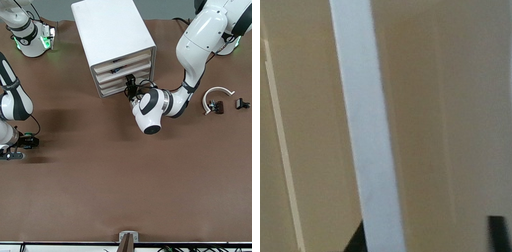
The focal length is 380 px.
depth of the point at 395,181 (cm): 12.8
the drawer at pixel 361,132 z distance from camera (cm): 12.3
sensor-to-point at 496,112 distance (cm): 17.1
sensor-to-point at 383,114 distance (cm): 12.2
nearer of the point at 447,220 and the point at 383,92: point at 383,92
